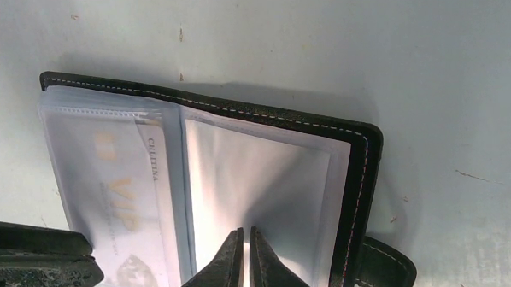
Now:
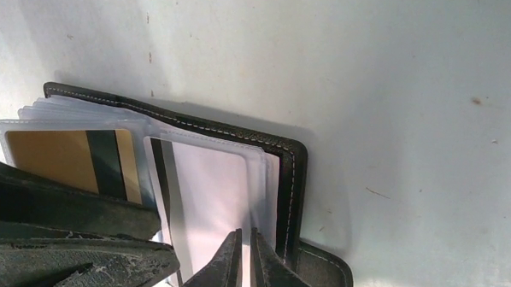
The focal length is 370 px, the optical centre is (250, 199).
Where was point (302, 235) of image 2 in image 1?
[370, 229]
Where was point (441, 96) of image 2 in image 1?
out of view
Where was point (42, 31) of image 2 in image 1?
[37, 12]
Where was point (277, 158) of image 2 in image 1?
[347, 145]
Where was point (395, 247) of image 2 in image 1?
[486, 234]
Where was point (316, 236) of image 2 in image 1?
[386, 228]
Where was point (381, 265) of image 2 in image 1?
[467, 256]
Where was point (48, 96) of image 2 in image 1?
[46, 87]
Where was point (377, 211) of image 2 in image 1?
[467, 195]
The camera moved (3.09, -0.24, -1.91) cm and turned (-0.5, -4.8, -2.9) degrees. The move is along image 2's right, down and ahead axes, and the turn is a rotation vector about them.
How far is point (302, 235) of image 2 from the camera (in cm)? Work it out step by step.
Match in image 1: (370, 229)
Lens distortion: small
Corrected for the turn = (370, 229) rotated by (0.5, 4.8, 2.9) degrees = (404, 234)
Shift in x = 404 - 302 = 102 px
Pixels from centre = 404 - 250 = 154 px
Depth = (focal length · move right - pixels from centre · move ahead) / shift = (370 · 3.09 - 154 · (-1.91)) / 102 = (1143.3 - (-294.14)) / 102 = 1437.44 / 102 = 14.1 cm
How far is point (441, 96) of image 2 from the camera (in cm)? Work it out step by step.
Match in image 1: out of view, so can't triangulate
Depth by eye ≈ 9.7 cm
